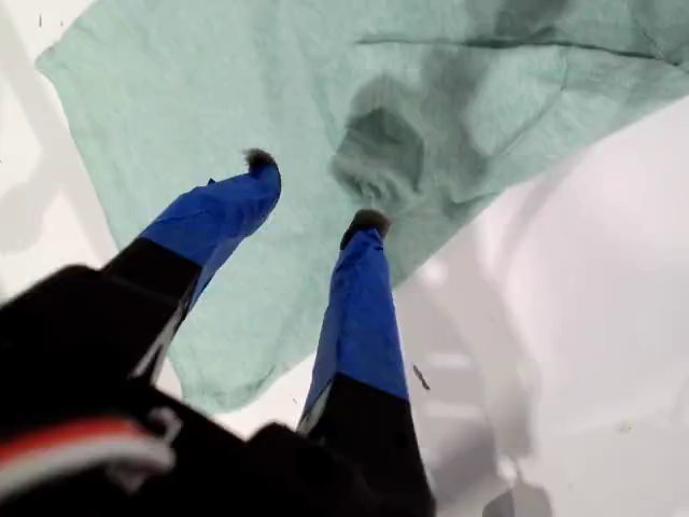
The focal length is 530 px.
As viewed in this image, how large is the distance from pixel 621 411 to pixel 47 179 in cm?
40.6

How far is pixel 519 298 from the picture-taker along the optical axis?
9.91 inches

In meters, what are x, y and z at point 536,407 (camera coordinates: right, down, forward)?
(0.100, 0.076, 0.272)

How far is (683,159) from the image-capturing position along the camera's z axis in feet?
0.668

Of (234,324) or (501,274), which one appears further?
(234,324)

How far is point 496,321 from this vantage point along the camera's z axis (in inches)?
10.39

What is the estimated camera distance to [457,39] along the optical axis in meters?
0.229

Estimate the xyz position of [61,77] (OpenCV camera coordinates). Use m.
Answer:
(-0.189, -0.123, 0.360)

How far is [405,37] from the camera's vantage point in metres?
0.241

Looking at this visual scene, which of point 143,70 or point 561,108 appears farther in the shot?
point 143,70

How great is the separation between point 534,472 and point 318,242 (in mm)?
171

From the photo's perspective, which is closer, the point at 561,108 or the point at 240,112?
the point at 561,108

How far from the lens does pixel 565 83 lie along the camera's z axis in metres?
0.207

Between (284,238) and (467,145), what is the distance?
0.419 ft

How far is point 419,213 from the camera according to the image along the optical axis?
0.259 meters

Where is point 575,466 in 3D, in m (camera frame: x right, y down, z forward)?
(0.119, 0.106, 0.270)

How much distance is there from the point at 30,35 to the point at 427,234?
1.013 feet

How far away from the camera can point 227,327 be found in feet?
1.182

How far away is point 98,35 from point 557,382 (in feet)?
1.100

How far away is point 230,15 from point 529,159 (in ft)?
0.577

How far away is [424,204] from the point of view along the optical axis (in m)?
0.256
